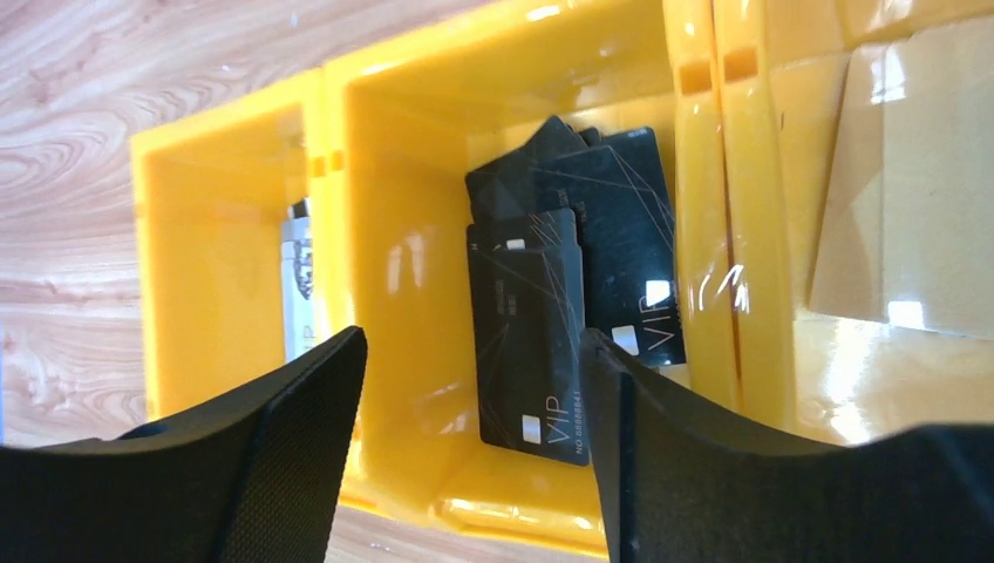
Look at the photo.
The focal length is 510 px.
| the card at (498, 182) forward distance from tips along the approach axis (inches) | 3.3 |
